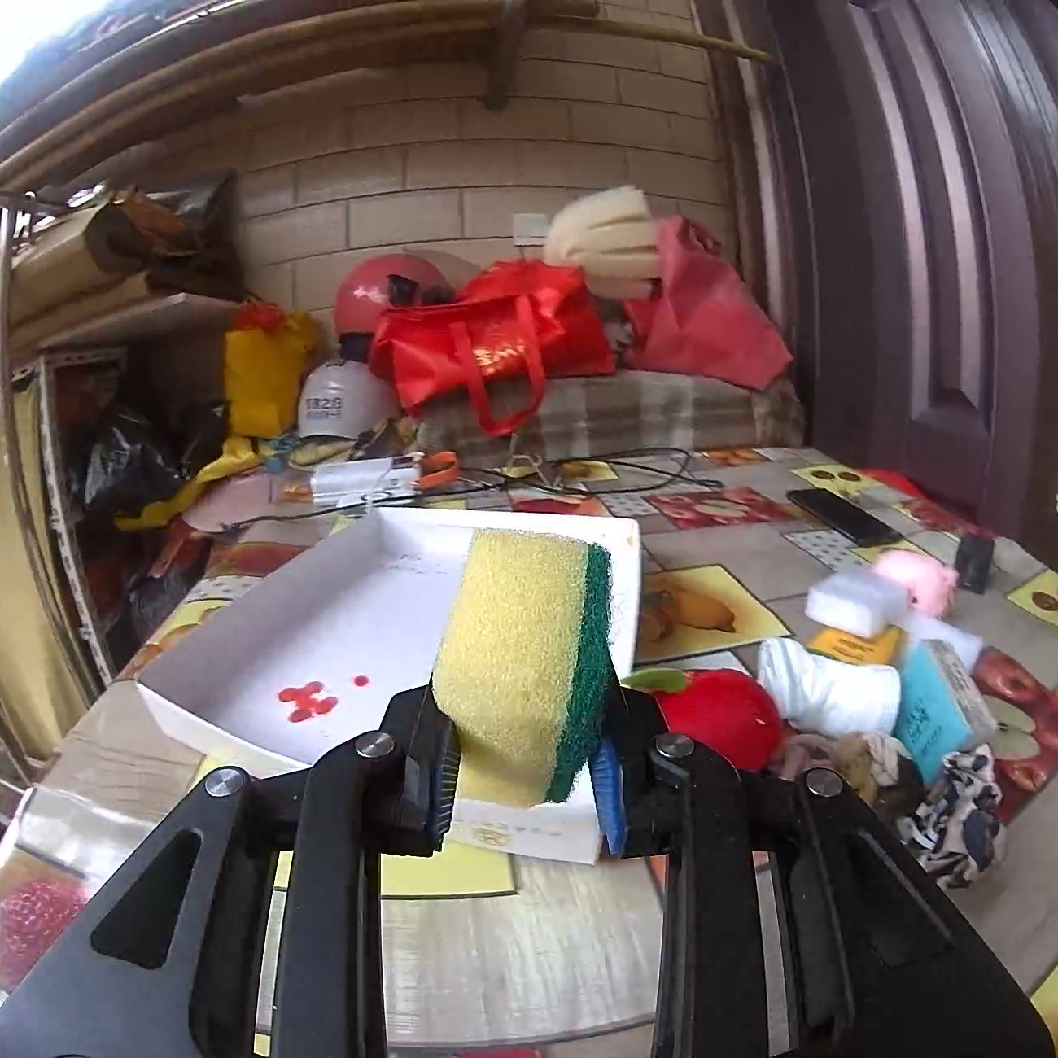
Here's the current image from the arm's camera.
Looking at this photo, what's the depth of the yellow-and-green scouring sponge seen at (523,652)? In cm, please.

Depth: 8.0 cm.

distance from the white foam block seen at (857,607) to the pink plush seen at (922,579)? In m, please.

0.094 m or so.

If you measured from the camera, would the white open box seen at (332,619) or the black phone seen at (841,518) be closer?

Closer: the white open box

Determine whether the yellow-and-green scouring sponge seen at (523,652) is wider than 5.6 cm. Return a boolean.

false

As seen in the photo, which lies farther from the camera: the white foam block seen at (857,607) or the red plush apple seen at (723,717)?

the white foam block

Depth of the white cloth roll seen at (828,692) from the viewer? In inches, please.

8.3 in.

